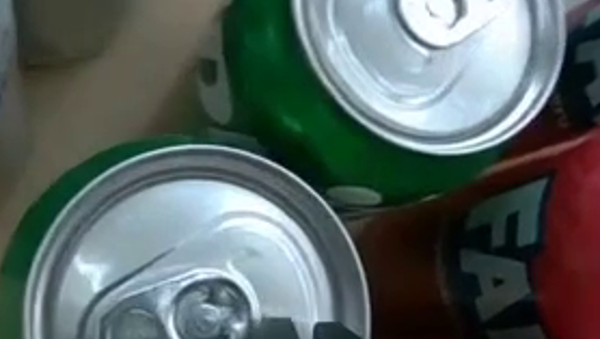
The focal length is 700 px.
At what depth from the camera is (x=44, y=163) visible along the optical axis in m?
0.220

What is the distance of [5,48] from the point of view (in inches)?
4.63

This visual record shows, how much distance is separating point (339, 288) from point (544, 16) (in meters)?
0.066

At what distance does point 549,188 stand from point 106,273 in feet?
0.330

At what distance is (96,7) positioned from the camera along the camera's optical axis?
0.627 feet

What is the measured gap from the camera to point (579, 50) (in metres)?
0.205

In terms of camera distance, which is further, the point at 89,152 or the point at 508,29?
the point at 89,152

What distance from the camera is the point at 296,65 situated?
0.125m

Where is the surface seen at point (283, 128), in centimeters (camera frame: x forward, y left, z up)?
(13.1, 0.3, 0.7)

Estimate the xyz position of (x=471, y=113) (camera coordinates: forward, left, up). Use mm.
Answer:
(130, -30, 10)

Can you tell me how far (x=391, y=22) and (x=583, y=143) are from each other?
0.205 feet

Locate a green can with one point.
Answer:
(182, 322)

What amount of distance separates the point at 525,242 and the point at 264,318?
0.246 ft

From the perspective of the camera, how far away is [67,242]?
0.340ft

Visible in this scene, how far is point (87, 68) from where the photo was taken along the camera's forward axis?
23.0 centimetres

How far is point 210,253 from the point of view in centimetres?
10.9

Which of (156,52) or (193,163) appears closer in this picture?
(193,163)

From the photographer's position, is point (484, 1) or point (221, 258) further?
point (484, 1)
